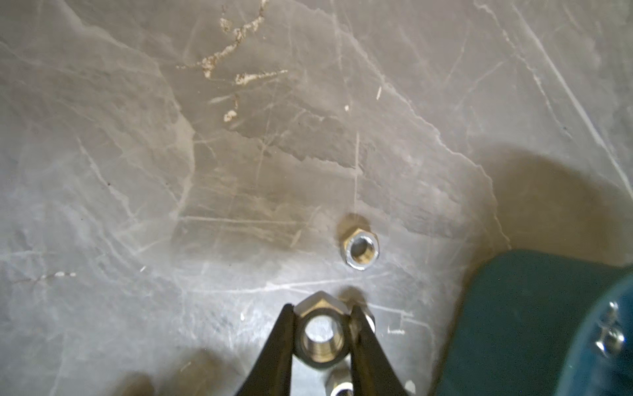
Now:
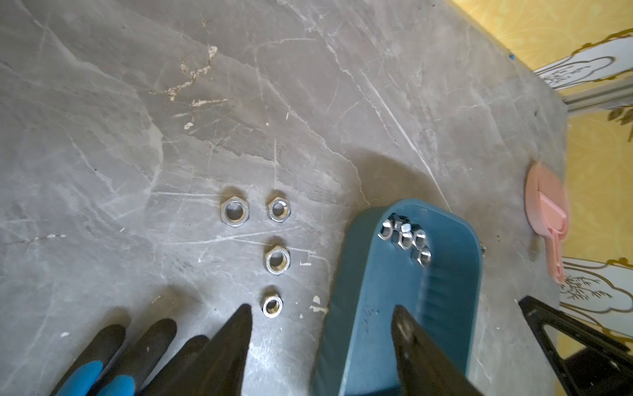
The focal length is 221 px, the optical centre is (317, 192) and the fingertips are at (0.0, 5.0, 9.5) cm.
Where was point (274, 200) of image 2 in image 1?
[353, 234]
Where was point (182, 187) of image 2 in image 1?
[220, 209]
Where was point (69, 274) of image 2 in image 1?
[81, 325]
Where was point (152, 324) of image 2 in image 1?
out of view
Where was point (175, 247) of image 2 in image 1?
[210, 297]
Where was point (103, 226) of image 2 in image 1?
[119, 264]
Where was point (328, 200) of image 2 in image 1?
[438, 232]
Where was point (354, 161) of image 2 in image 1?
[487, 166]
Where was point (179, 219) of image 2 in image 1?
[216, 257]
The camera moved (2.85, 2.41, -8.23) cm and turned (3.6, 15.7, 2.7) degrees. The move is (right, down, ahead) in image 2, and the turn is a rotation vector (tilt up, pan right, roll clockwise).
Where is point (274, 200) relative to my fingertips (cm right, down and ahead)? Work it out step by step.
Match in image 1: (353, 234)
Lens distortion: small
With the camera's turn undone = (353, 234) rotated by (-3.6, -15.7, -2.7) degrees = (294, 248)
Disparity in y = 248 - 200 = 48 px
Pixels from centre = 248 - 192 = 56 px
Depth = (focal length * move down - pixels from centre * move ahead) / disparity = (221 * 2.41 - 56 * (-8.23)) / 48 = (532.61 - (-460.88)) / 48 = 993.49 / 48 = 20.7 cm
Right of the camera = (x - centre x) * depth / focal length = (274 - 317) * 20.7 / 221 = -4.0 cm
Down from the camera = (y - centre y) * depth / focal length = (200 - 192) * 20.7 / 221 = 0.7 cm
Offset = (right, down, depth) - fingertips = (-4.0, 0.7, 20.7) - (0.0, 5.0, 9.5) = (-4.0, -4.3, 11.2) cm
If I closed now, would that point be between the fingertips? no
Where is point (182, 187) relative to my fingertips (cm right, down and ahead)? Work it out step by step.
Match in image 1: (220, 209)
Lens distortion: small
With the camera's turn undone = (220, 209) rotated by (-3.6, -15.7, -2.7) degrees = (136, 235)
Disparity in y = 235 - 187 = 48 px
Pixels from centre = 235 - 192 = 43 px
Depth = (focal length * move down - pixels from centre * move ahead) / disparity = (221 * 2.41 - 43 * (-8.23)) / 48 = (532.61 - (-353.89)) / 48 = 886.5 / 48 = 18.5 cm
Right of the camera = (x - centre x) * depth / focal length = (182 - 317) * 18.5 / 221 = -11.3 cm
Down from the camera = (y - centre y) * depth / focal length = (187 - 192) * 18.5 / 221 = -0.4 cm
Offset = (right, down, depth) - fingertips = (-11.3, -0.4, 18.5) - (0.0, 5.0, 9.5) = (-11.3, -5.4, 9.0) cm
If I closed now, would that point be between the fingertips? no
